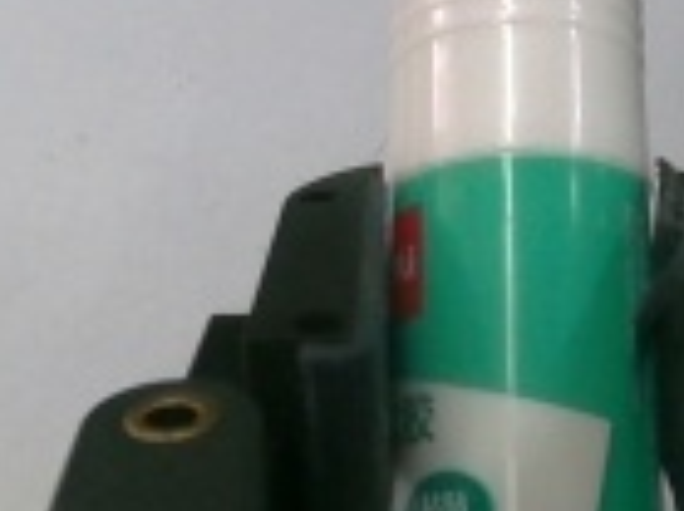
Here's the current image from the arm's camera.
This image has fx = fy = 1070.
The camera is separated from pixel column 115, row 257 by 259 millimeters.
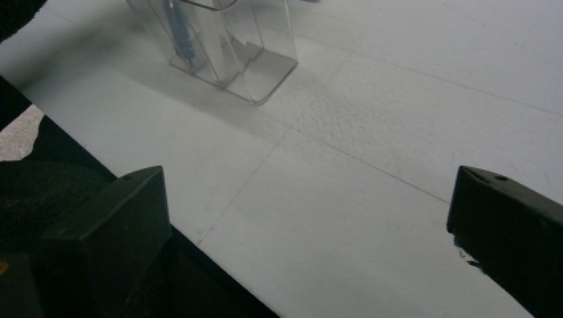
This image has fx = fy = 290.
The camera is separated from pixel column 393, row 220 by 172 millimeters.
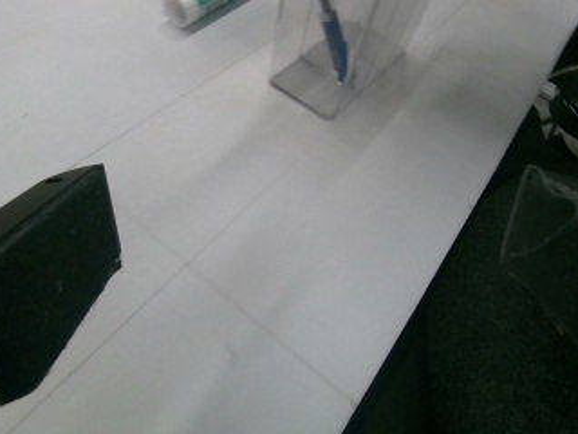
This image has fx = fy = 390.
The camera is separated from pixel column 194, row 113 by 261 millimeters.
